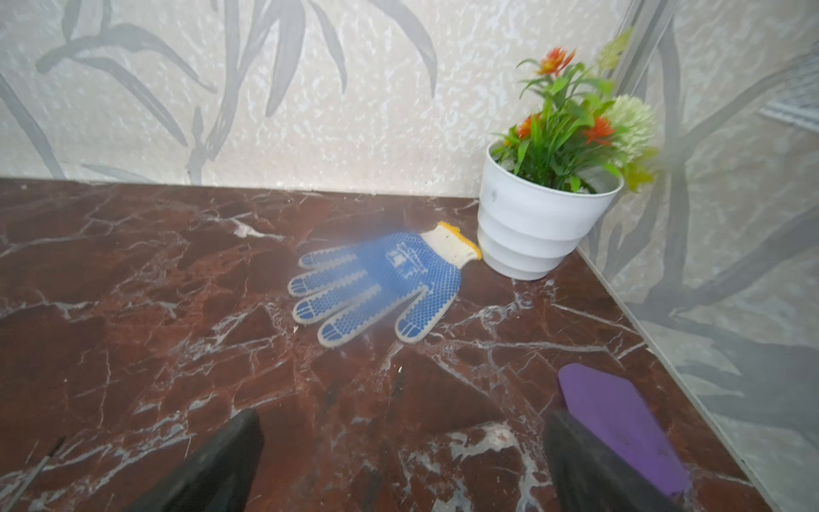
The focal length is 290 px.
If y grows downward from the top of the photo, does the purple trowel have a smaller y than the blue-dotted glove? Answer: no
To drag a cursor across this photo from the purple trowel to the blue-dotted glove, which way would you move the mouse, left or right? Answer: left
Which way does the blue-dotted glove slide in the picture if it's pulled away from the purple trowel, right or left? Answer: left
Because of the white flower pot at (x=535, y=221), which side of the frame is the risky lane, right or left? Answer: right
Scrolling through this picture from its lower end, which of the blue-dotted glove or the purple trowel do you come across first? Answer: the purple trowel
